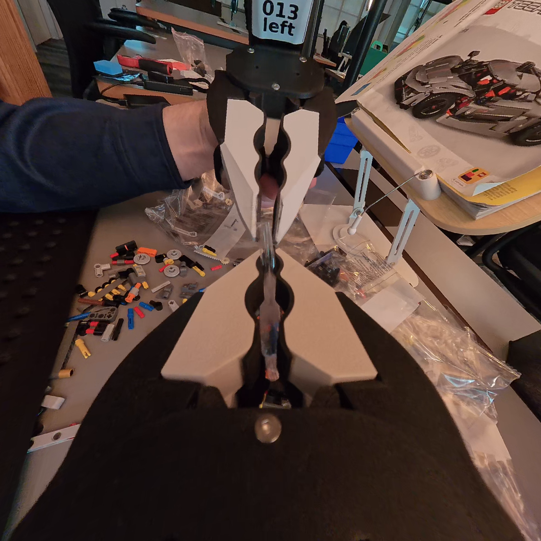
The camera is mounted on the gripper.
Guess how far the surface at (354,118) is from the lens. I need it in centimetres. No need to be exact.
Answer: About 34 centimetres from the camera.
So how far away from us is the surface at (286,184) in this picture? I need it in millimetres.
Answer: Approximately 135 millimetres.
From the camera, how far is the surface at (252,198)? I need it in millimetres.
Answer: Roughly 131 millimetres from the viewpoint.
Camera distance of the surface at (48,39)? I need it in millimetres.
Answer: Estimated at 3392 millimetres.
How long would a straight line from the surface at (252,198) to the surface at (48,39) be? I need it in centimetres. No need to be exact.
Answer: My estimate is 576 centimetres.
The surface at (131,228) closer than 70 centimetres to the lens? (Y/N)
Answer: Y
